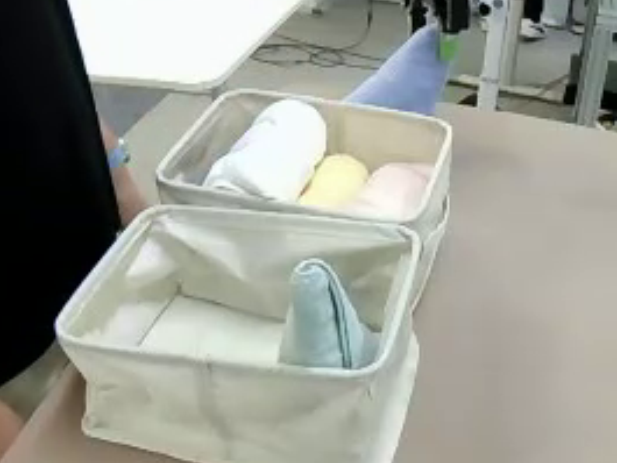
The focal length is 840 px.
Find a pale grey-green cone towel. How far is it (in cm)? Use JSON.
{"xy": [322, 312], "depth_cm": 61.2}
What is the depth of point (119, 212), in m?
1.041
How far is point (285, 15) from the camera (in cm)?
164.2
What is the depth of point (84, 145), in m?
0.889
